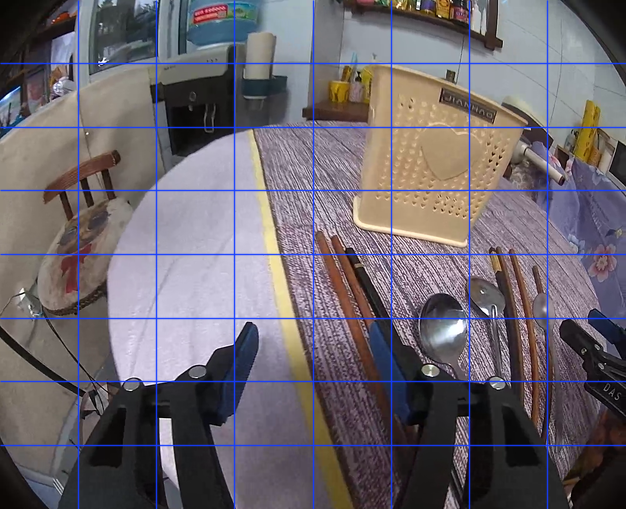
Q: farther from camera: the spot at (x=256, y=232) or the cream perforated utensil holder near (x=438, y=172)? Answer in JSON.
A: {"estimate": "spot at (x=256, y=232)"}
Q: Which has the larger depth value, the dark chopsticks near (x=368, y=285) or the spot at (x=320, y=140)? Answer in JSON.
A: {"estimate": "spot at (x=320, y=140)"}
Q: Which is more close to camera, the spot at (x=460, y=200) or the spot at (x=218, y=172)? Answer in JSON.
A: {"estimate": "spot at (x=460, y=200)"}
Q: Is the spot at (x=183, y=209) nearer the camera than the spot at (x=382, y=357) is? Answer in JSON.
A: {"estimate": false}
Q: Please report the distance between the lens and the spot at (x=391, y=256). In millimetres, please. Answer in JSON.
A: {"estimate_mm": 207}
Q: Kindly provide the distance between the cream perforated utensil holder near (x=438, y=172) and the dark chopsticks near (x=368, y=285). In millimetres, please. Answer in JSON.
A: {"estimate_mm": 114}
